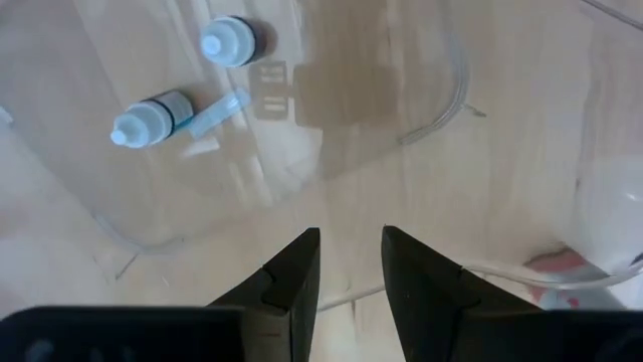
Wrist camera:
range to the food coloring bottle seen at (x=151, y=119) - 0.149 metres.
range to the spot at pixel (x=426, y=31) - 0.162 metres.
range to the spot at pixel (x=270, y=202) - 0.202 metres.
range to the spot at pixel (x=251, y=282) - 0.067 metres.
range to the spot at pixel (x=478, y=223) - 0.207 metres.
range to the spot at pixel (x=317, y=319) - 0.240 metres.
